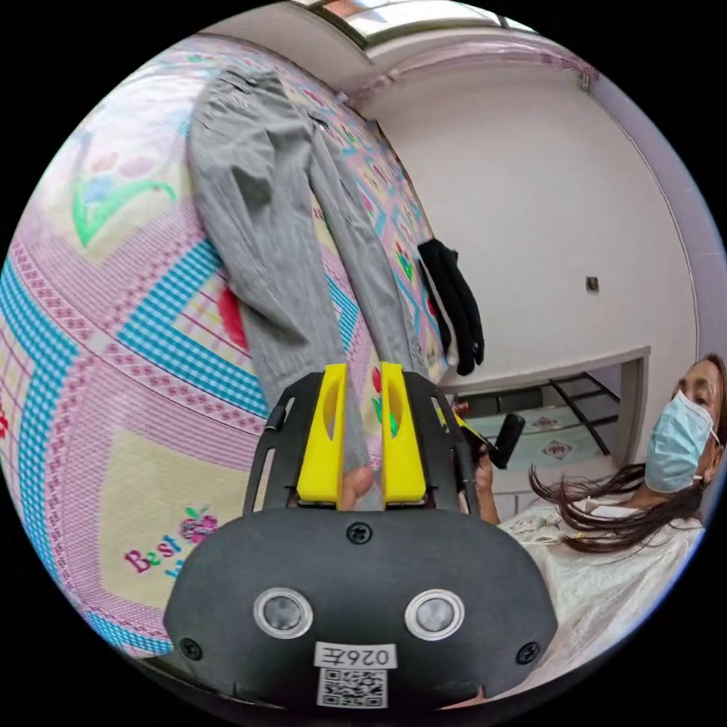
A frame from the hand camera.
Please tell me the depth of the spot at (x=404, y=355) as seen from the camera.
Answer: It's 446 millimeters away.
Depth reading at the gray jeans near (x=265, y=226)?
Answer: The depth is 203 millimeters.
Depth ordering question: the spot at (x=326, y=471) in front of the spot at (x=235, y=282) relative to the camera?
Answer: Yes.
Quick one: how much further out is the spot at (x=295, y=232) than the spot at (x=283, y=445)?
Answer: Looks like 165 millimeters.
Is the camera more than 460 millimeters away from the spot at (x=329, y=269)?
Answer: No.
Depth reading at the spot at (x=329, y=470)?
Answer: Depth: 70 millimeters.
